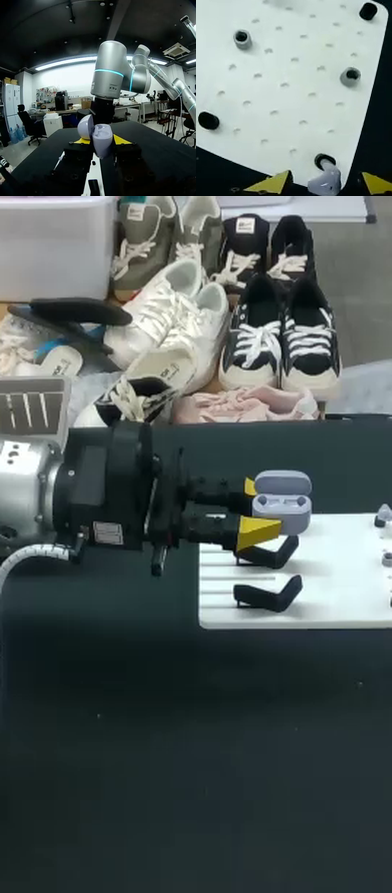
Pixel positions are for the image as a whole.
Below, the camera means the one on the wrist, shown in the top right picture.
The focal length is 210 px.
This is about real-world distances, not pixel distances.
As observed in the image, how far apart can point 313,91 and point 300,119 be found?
21mm

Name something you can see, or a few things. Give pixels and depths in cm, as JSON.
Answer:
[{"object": "earbud", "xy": [323, 186], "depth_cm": 10.2}]

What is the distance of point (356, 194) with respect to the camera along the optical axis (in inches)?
5.48

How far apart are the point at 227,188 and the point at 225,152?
28 mm

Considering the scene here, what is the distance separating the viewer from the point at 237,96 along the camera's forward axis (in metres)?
0.142

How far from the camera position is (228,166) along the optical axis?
5.51 inches

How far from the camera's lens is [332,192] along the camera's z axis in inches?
4.01

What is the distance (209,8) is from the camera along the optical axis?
0.155m

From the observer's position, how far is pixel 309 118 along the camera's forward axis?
0.464 feet

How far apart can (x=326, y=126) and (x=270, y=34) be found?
0.078 meters

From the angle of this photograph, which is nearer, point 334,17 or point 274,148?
point 274,148

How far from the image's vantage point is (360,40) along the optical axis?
0.154 m

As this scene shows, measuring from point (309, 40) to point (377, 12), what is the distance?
6.8 centimetres

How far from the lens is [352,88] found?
147 mm

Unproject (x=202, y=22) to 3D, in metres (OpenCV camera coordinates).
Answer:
(-0.075, -0.059, 0.152)

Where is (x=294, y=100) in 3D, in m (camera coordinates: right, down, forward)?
(0.001, 0.002, 0.143)
